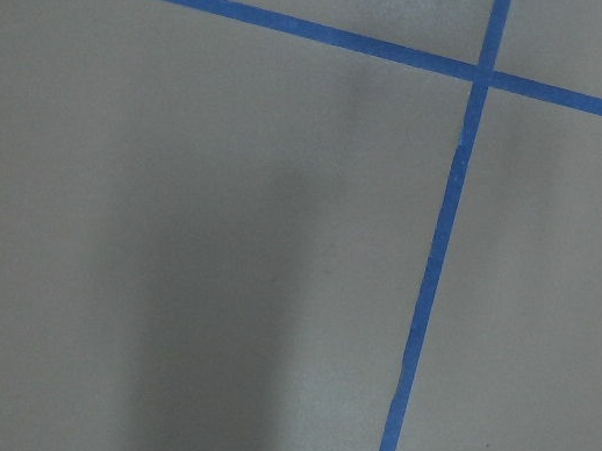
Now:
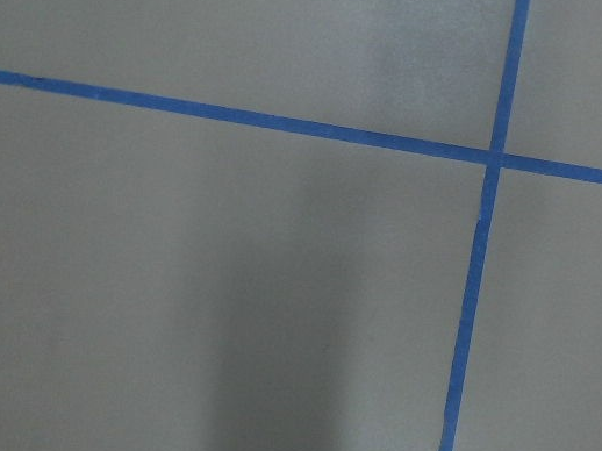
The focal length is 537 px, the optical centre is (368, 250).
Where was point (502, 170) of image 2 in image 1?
[490, 90]
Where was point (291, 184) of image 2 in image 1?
[243, 85]
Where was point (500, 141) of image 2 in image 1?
[490, 55]
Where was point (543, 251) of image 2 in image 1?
[527, 187]
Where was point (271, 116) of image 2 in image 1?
[223, 1]
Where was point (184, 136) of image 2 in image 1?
[115, 16]
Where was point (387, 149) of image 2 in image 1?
[360, 53]
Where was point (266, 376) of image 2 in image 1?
[204, 307]
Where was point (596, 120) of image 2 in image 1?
[601, 41]
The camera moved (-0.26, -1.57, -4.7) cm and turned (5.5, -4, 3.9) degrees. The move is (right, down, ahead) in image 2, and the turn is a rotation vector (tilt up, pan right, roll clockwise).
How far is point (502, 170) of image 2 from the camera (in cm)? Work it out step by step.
Match in image 1: (490, 90)
Lens distortion: small
With the camera's turn undone = (490, 90) rotated by (-5.5, 4, -3.9) degrees = (517, 133)
Parallax in y = 133 - 170 = -37 px
Pixels from centre = 133 - 250 = -117 px
Depth = (focal length * move down - pixels from centre * move ahead) / parallax = (537 * (-1.57) - (-117) * (-4.7)) / (-37) = (-843.09 - 549.9) / (-37) = -1392.99 / (-37) = 37.6 cm
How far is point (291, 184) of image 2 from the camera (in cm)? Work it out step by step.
Match in image 1: (243, 85)
Lens distortion: small
With the camera's turn undone = (243, 85) rotated by (-5.5, 4, -3.9) degrees = (276, 149)
Parallax in y = 149 - 184 = -35 px
Pixels from centre = 149 - 250 = -101 px
Depth = (focal length * move down - pixels from centre * move ahead) / parallax = (537 * (-1.57) - (-101) * (-4.7)) / (-35) = (-843.09 - 474.7) / (-35) = -1317.79 / (-35) = 37.7 cm
